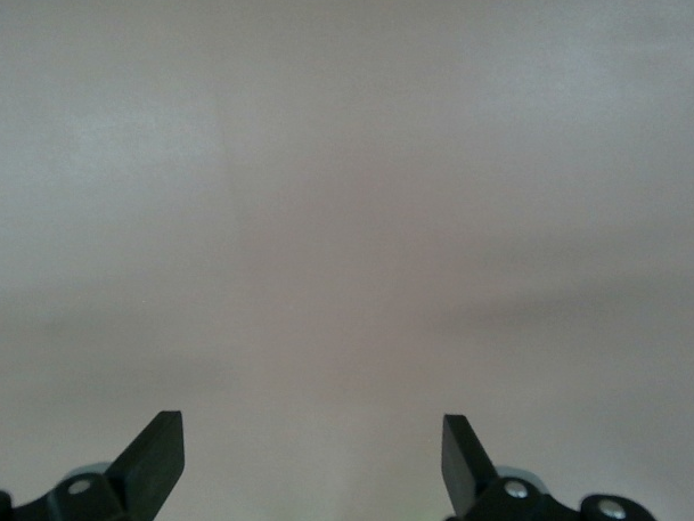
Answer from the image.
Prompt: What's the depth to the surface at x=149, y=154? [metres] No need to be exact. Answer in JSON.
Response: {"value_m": 0.54}

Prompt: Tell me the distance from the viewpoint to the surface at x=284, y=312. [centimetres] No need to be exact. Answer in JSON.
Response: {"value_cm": 57}

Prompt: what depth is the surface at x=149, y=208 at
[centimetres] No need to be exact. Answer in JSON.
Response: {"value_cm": 55}

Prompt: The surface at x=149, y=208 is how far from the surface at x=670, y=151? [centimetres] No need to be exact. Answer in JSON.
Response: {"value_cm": 64}

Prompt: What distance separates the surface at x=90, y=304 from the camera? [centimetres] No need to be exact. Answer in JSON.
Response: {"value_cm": 57}

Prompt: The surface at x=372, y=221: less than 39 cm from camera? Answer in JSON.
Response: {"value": false}

